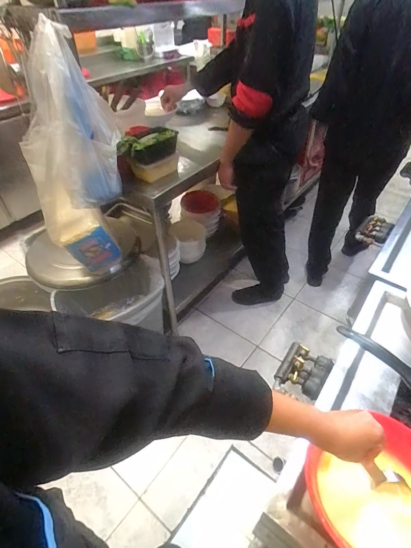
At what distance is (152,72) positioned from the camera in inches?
89.75

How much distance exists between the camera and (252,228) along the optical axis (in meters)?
1.879

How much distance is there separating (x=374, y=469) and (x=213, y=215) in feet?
4.782

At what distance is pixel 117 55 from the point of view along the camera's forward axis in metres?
2.297

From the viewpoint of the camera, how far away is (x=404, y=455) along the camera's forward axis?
477 mm

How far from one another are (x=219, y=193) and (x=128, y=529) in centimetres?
159.3

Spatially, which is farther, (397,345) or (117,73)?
(117,73)

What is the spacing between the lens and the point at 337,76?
124.8cm

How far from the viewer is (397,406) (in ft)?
2.089

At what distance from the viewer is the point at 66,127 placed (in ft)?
2.771

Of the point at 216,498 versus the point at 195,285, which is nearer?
the point at 216,498

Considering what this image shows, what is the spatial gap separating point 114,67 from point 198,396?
2350mm

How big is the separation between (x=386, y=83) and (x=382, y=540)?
148.0cm

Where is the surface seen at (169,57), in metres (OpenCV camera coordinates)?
(-0.276, -1.632, 2.377)

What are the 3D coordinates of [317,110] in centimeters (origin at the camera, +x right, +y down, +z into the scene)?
(49.4, -71.8, 138.7)

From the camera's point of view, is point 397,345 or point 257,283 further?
point 257,283

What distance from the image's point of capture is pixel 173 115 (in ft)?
4.593

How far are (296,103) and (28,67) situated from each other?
3.100 ft

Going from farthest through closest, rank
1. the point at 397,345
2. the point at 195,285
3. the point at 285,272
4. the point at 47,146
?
the point at 285,272, the point at 195,285, the point at 47,146, the point at 397,345

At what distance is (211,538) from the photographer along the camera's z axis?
3.434 feet

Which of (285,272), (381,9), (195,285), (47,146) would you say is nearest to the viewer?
(47,146)

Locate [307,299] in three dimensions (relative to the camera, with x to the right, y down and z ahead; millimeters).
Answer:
(575, 145, 1769)

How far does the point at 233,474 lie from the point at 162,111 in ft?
4.797
